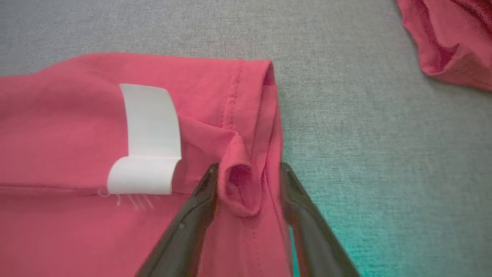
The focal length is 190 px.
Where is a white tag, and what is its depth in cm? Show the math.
Pixel: (150, 138)
Edge pixels: (141, 193), (155, 87)
Size in pixels = √((155 - 141)² + (193 - 87)²) = 107 px
Real size ≈ 5.3 cm
Distance = focal length × real size / size in pixels = 190 × 5.3 / 107 = 9.4 cm
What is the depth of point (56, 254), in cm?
9.5
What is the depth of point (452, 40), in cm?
9.8
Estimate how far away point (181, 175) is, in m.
0.10
